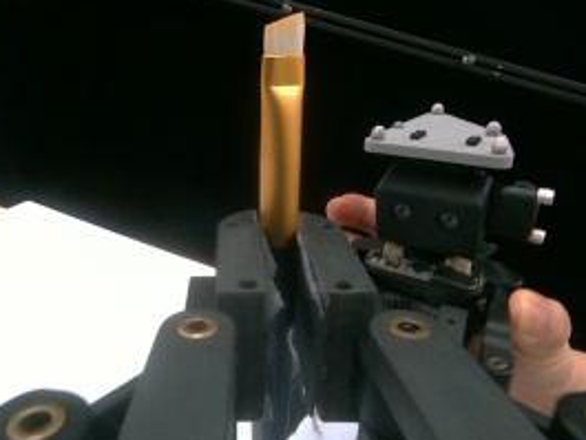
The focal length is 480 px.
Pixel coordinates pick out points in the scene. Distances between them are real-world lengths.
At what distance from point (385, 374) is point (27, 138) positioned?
1.422 metres

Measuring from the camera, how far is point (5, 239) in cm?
45.7

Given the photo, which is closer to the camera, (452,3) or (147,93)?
(452,3)

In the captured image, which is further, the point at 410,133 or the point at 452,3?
the point at 452,3

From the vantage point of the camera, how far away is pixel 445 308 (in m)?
0.199

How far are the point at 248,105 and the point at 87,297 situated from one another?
81.1cm

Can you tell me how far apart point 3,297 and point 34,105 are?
1038 millimetres

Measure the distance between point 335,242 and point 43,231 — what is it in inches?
19.39

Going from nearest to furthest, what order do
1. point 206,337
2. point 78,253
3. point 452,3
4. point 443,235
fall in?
point 206,337 → point 443,235 → point 78,253 → point 452,3

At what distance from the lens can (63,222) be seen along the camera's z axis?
0.533m

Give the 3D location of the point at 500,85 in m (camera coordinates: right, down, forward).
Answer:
(0.439, -0.288, 1.090)

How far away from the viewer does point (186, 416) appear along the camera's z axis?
5.1 centimetres

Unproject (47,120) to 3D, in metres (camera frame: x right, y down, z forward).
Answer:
(-0.665, -0.271, 1.227)

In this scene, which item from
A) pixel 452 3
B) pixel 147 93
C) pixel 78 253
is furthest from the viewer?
pixel 147 93

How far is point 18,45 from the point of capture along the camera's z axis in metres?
1.188

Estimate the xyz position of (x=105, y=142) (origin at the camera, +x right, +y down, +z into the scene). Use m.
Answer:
(-0.497, -0.205, 1.218)

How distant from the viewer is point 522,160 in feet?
3.690

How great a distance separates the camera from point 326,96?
112.9 centimetres

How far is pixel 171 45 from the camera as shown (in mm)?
1136

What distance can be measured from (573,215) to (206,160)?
849mm

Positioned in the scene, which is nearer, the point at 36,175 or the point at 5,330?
the point at 5,330

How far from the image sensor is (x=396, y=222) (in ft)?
0.715

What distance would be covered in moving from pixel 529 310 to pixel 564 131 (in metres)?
1.049
